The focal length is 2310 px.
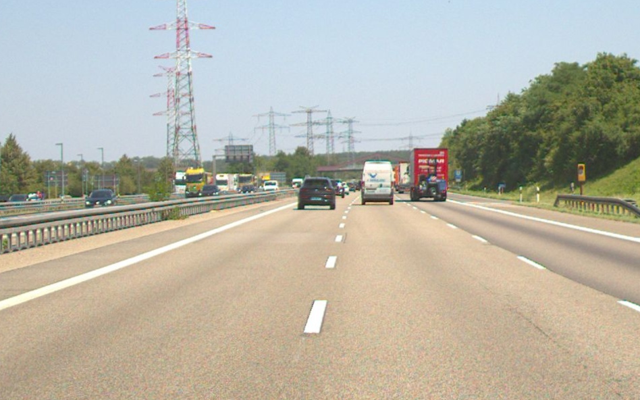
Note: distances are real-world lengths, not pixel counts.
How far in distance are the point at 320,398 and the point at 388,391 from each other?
2.46 ft

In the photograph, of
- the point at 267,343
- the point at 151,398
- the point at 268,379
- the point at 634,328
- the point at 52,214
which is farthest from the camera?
the point at 52,214

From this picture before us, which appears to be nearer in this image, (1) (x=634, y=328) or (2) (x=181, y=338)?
(2) (x=181, y=338)

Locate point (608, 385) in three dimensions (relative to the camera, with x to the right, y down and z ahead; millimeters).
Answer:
(2103, 1342, 16786)

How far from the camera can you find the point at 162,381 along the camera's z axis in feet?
56.4

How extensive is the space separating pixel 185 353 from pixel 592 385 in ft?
13.7

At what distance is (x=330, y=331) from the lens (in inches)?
901

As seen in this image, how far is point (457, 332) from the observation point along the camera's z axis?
886 inches

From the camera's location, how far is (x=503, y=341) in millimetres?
21231

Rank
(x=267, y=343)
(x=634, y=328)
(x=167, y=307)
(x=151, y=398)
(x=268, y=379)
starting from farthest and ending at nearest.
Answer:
1. (x=167, y=307)
2. (x=634, y=328)
3. (x=267, y=343)
4. (x=268, y=379)
5. (x=151, y=398)

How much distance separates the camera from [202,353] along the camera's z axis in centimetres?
1962

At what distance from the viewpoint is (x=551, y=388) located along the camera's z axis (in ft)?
54.4

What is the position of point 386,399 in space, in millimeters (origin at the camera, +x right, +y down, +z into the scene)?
(452, 1349, 15724)

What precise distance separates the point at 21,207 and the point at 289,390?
121 ft

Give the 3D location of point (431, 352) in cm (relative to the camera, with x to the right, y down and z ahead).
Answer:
(95, 129, 1979)

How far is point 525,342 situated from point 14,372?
201 inches

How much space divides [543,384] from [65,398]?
11.8 feet

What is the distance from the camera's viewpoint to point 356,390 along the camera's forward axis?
1654 centimetres

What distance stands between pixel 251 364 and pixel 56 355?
183 cm

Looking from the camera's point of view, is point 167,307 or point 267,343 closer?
point 267,343

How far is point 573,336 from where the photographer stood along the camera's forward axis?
71.5 feet

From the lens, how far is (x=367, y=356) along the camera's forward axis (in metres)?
19.5
